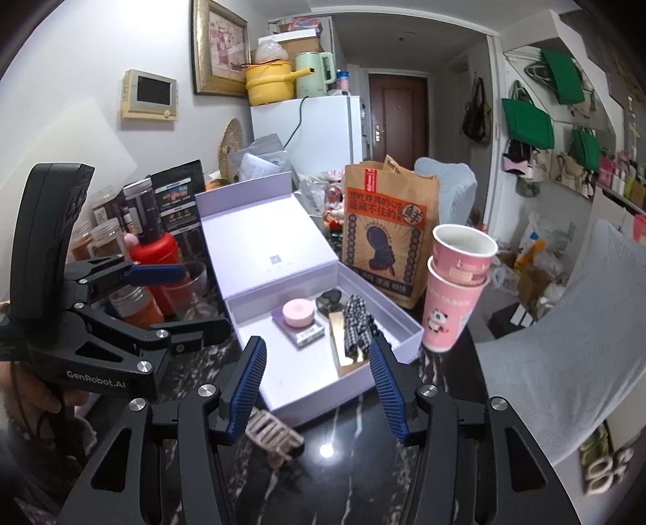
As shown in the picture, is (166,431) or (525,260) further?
(525,260)

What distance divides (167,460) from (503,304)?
6.048 ft

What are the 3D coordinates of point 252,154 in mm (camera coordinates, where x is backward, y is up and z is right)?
(-673, 369, -197)

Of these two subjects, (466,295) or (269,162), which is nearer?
(466,295)

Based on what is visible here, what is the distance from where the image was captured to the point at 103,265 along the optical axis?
151mm

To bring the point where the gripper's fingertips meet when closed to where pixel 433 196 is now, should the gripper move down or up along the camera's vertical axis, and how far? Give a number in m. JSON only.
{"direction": "up", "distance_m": 0.149}

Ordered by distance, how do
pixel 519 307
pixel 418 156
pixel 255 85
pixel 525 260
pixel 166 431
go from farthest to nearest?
pixel 418 156
pixel 525 260
pixel 519 307
pixel 255 85
pixel 166 431

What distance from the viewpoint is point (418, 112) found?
2.968 metres

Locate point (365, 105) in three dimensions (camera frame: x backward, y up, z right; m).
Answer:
(-3.019, 2.524, 0.700)

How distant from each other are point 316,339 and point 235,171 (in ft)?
1.992

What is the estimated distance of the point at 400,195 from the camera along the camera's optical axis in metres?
0.337

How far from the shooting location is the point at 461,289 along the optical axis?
0.843 ft

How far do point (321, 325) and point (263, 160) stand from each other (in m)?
0.514

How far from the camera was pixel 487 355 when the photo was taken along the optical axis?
591 mm

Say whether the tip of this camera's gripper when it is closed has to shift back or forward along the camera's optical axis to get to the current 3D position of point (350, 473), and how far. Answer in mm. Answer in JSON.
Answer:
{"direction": "forward", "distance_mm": 77}

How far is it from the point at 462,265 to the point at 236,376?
0.833 feet

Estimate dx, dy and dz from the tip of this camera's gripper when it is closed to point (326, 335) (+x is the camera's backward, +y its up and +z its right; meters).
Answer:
(-0.256, -0.058, 0.013)

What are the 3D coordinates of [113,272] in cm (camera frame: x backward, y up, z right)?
(-14.7, 0.3, -16.1)

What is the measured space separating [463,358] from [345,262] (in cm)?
27.0

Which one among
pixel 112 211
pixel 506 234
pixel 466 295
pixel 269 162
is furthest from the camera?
pixel 506 234

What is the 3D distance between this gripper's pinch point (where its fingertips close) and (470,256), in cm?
20.3

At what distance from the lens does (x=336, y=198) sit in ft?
2.524

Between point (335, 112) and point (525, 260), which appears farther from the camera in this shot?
point (525, 260)

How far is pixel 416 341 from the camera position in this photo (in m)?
0.307

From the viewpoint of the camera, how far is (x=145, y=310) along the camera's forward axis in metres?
0.365

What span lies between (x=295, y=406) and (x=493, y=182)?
79.96 inches

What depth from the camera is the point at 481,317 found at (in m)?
1.284
